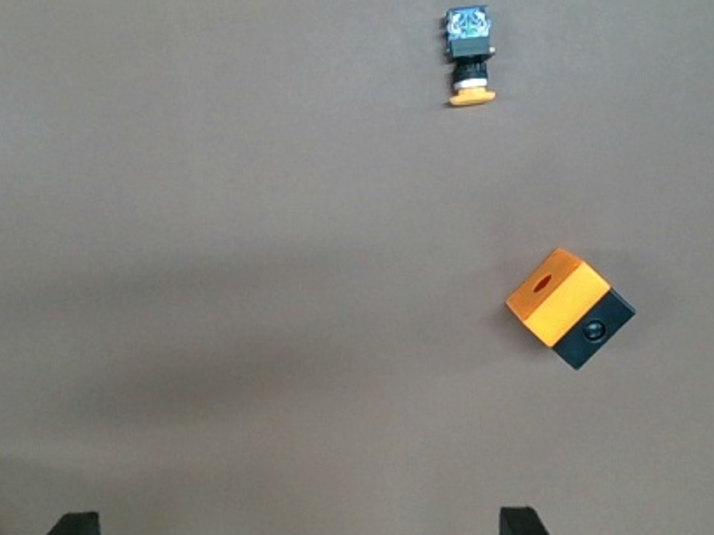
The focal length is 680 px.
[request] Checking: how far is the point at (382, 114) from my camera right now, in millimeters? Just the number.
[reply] 606
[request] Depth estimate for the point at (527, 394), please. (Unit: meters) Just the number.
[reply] 0.655
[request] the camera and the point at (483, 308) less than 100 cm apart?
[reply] yep
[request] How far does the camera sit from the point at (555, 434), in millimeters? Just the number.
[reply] 663
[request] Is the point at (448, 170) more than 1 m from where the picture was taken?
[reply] nope
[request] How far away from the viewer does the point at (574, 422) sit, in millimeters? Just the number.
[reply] 660
